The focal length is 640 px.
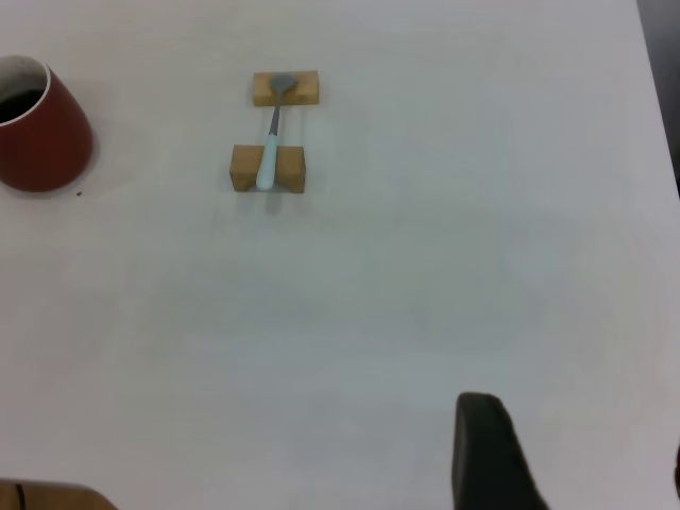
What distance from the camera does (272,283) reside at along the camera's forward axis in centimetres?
53.0

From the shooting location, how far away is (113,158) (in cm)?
59.8

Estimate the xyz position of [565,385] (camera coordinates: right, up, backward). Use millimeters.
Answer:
(171, -92, -480)

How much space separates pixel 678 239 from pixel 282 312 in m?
0.33

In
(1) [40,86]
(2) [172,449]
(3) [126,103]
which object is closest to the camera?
(2) [172,449]

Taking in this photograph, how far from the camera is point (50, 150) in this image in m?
0.55

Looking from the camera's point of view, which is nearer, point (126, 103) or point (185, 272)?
point (185, 272)

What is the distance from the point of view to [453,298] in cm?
51.8

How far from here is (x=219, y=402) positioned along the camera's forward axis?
1.578 ft

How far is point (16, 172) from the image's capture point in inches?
21.58

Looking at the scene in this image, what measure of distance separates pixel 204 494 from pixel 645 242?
399mm

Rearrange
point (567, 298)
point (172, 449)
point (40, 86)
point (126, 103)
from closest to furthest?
point (172, 449) → point (567, 298) → point (40, 86) → point (126, 103)

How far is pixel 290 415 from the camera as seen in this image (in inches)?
18.68

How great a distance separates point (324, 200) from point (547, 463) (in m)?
0.28

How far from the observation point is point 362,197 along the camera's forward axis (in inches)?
22.41

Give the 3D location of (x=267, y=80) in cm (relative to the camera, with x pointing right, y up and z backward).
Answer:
(-6.5, 17.5, -63.0)

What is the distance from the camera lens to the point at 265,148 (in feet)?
1.80

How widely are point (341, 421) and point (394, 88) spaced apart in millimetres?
331

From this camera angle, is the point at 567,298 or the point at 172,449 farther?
the point at 567,298

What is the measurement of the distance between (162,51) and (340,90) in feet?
0.63

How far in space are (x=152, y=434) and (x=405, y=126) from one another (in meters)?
0.35

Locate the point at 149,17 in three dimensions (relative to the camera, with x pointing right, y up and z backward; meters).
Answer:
(-0.196, 0.258, -0.691)
